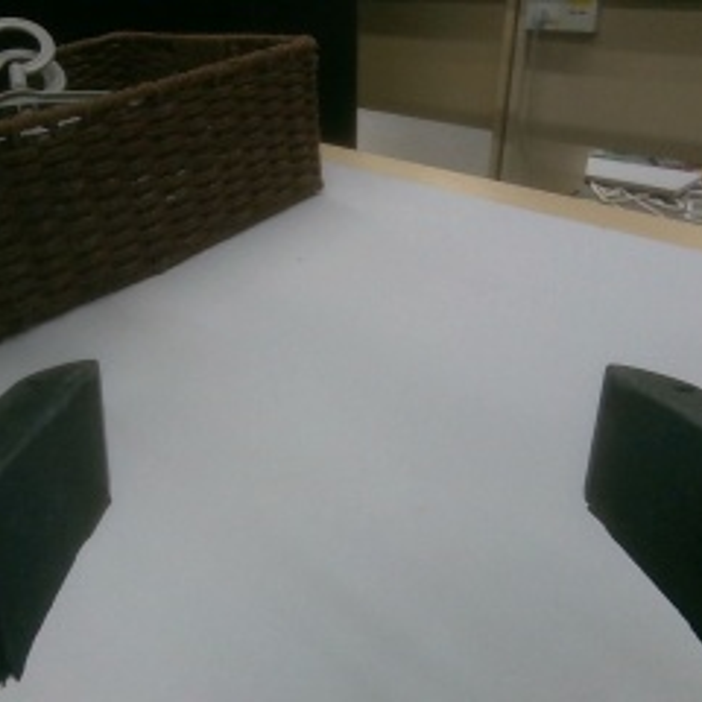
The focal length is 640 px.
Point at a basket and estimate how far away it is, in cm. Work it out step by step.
Position in the image: (136, 174)
Edge pixels: (9, 119), (98, 297)
Size in pixels = √((98 - 9)² + (297 - 119)²) = 199 px
Actual size ≈ 11.8 cm
Distance from the camera = focal length · actual size / size in pixels = 640 · 11.8 / 199 = 37.9 cm
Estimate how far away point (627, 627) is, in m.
0.207
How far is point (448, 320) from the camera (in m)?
0.369
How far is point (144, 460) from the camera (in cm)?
29.1
